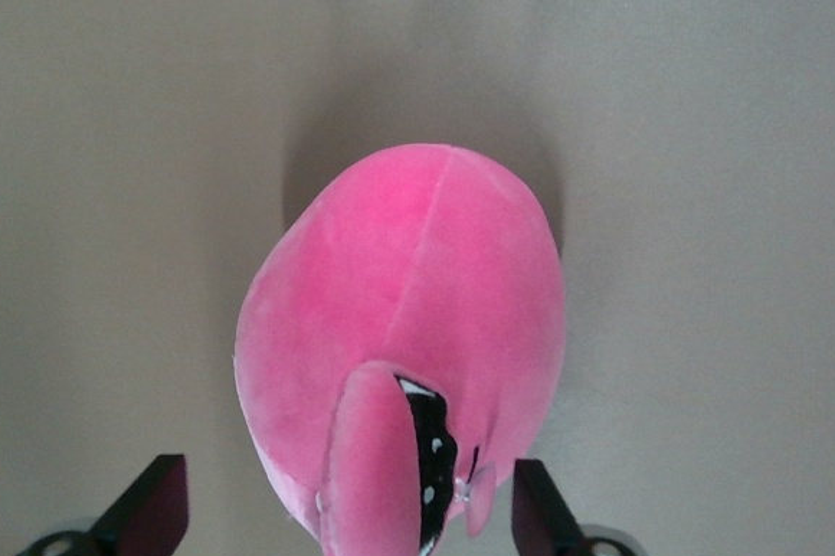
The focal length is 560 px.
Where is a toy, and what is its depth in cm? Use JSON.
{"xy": [399, 349], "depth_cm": 17.8}
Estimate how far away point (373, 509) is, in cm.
14.4
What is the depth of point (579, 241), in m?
0.278
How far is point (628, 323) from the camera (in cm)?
28.6
